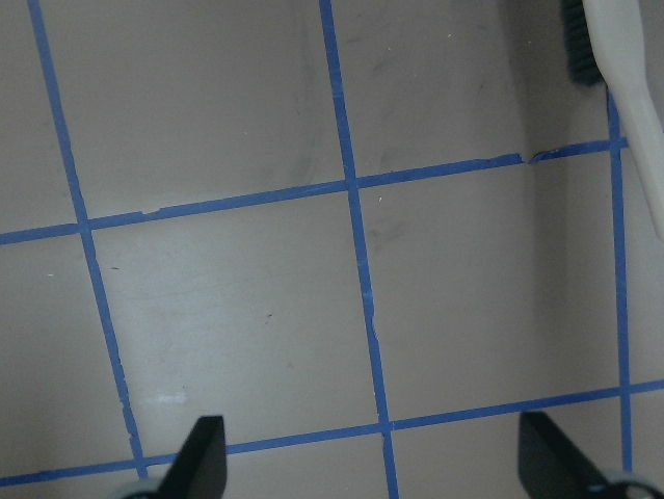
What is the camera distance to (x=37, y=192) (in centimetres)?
43.0

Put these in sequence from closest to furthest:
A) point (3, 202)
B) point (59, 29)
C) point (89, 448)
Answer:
point (59, 29), point (3, 202), point (89, 448)

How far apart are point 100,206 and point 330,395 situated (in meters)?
0.277

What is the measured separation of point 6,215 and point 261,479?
1.137ft

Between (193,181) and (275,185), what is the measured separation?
7.3 centimetres

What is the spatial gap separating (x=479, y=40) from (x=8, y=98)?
1.339 feet

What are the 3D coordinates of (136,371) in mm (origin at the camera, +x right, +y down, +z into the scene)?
(-187, 117, 462)

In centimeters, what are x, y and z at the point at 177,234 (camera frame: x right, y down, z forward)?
(-14.1, -1.4, 43.8)

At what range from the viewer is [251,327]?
0.455 meters

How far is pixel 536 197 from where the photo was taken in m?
0.433

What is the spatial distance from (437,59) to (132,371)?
15.77 inches

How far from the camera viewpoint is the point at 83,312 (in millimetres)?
450

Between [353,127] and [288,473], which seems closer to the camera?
[353,127]

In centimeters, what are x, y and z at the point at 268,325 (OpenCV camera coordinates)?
(-6.0, 7.2, 45.4)

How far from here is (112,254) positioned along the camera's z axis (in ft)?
1.446

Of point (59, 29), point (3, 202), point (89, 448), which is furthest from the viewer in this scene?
point (89, 448)

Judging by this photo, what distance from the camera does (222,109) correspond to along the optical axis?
41.8 cm

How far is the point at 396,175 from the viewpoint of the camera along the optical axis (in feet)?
1.408

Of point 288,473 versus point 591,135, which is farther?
point 288,473

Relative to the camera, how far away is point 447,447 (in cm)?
47.9

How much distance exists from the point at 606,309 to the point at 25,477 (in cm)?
59.3

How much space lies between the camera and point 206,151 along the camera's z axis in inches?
16.71

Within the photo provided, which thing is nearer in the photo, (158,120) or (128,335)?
(158,120)
